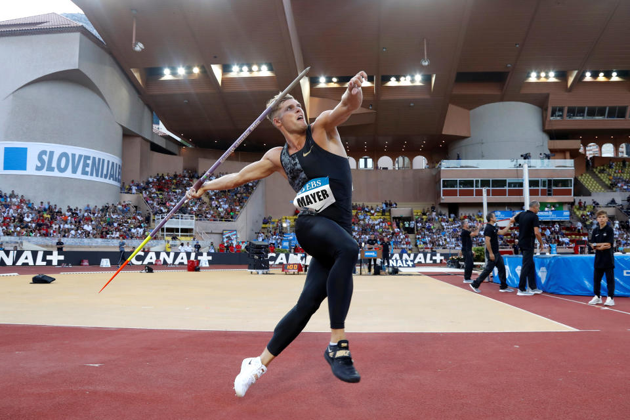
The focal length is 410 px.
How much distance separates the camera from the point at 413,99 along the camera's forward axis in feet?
122

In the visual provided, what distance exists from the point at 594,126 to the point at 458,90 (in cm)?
1523

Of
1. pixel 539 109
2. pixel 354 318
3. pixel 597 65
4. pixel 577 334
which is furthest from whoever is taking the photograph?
pixel 539 109

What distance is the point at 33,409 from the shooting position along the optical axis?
2377 millimetres

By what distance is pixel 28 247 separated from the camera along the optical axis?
24.8 metres

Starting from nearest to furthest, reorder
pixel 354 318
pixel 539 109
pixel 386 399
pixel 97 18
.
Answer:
pixel 386 399
pixel 354 318
pixel 97 18
pixel 539 109

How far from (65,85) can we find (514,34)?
3545 centimetres

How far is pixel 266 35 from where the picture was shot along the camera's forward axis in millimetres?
29656

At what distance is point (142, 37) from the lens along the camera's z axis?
30.9 metres

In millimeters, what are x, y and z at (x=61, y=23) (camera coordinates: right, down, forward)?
(-19623, -14444, 31719)

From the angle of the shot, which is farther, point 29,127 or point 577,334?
point 29,127

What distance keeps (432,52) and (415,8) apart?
14.2 feet

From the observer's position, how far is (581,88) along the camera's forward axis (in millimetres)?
40594

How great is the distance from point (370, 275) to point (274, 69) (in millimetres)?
21445

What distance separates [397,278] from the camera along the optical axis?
15352 mm

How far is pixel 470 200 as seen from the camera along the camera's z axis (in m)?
42.6

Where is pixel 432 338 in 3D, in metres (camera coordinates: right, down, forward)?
(1.28, 1.41, 4.47)

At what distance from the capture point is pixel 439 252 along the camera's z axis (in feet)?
100

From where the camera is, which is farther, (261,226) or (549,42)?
(261,226)

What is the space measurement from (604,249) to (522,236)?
1.78 m

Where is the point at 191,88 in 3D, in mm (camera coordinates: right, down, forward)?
(-10947, -10773, 36281)

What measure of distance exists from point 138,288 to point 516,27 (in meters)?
33.7

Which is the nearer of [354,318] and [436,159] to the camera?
[354,318]
